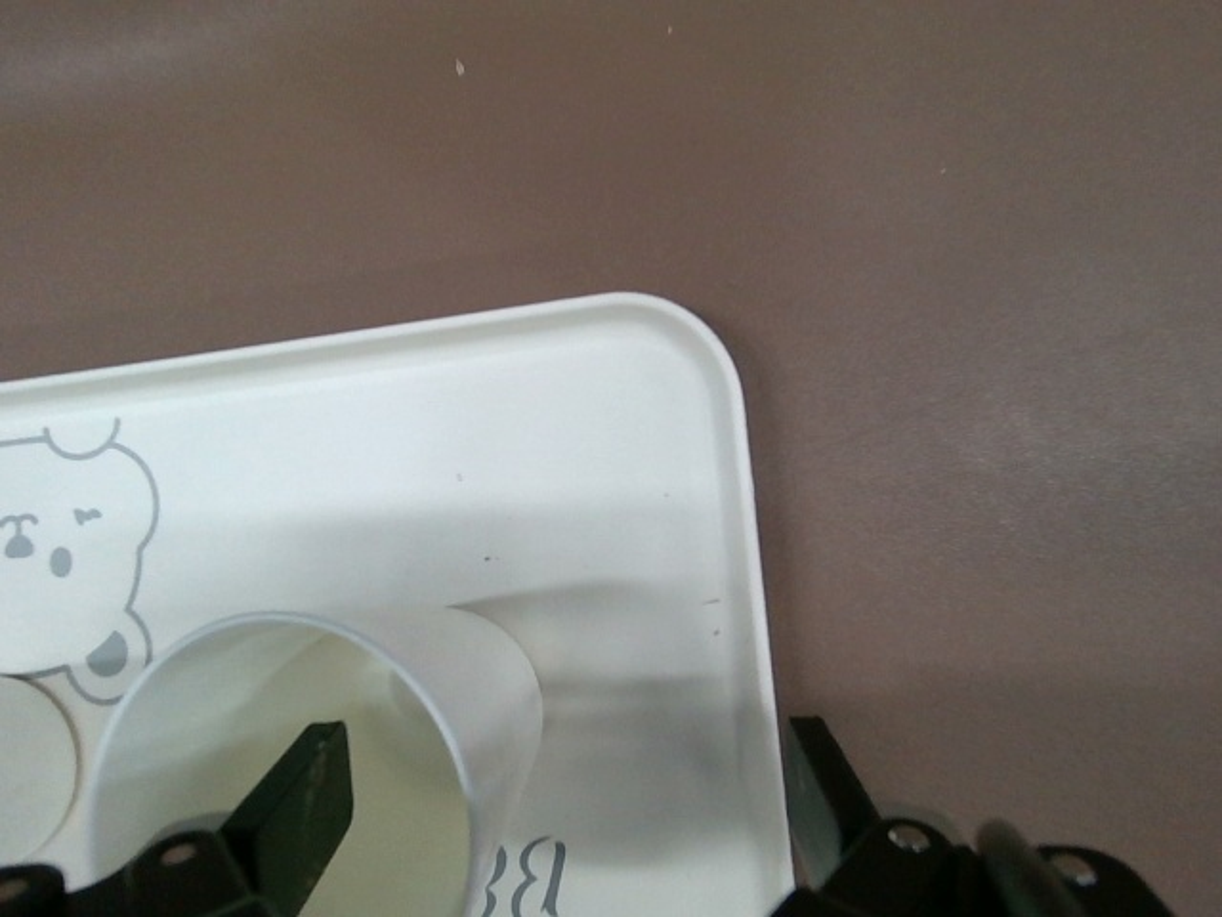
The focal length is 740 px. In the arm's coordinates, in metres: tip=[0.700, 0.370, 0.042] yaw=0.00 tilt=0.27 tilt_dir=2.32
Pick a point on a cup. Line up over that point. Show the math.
Cup: pixel (430, 686)
Where the gripper would land: (604, 687)
Offset right in the image ≈ -0.019 m
Offset up in the image ≈ 0.016 m
Image right, in the arm's axes = (cos(yaw), sin(yaw)) = (cos(0.00), sin(0.00)) = (1.000, 0.000)
Image up, in the arm's axes = (-sin(yaw), cos(yaw)) = (0.000, 1.000)
Move = offset right × image right + offset up × image up = -0.019 × (1.000, 0.000) + 0.016 × (0.000, 1.000) = (-0.019, 0.016) m
Target = tip + move = (0.700, 0.370) + (-0.019, 0.016) = (0.681, 0.386) m
Length of the move = √((-0.019)² + 0.016²) = 0.025 m
Lined up to begin with (within 0.02 m)? 0.025 ≥ 0.02, so no
